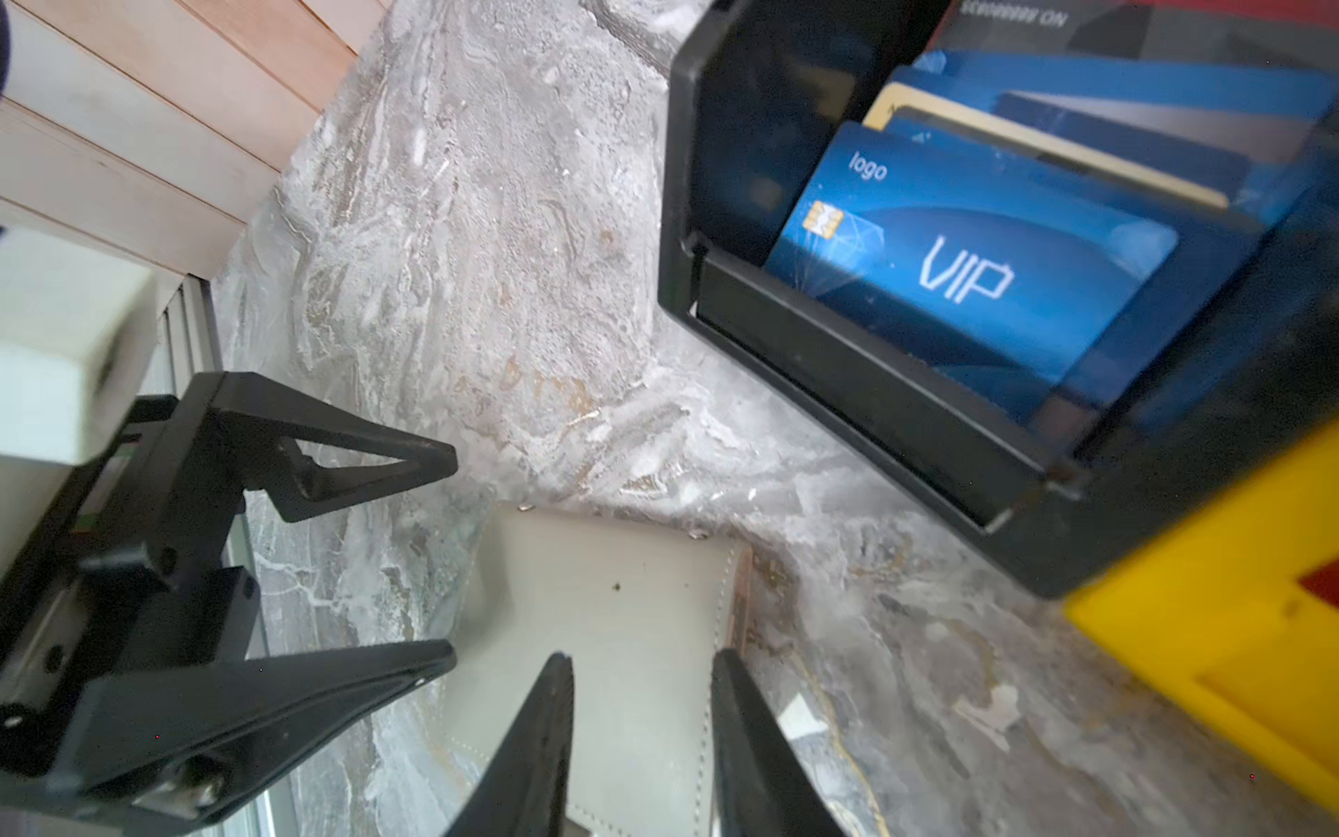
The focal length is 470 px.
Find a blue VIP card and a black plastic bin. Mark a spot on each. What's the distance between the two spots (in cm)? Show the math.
Blue VIP card: at (987, 268), depth ≈ 12.1 cm
Black plastic bin: at (783, 68), depth ≈ 11.8 cm
Gap across the image ≈ 7.1 cm
Depth gap = 12.1 - 11.8 = 0.3 cm
Straight-line distance = sqrt(gap across the image^2 + depth gap^2) = sqrt(7.1^2 + 0.3^2) = 7.1 cm
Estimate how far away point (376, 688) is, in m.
0.143
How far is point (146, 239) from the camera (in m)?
0.456
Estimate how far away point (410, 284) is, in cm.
28.2
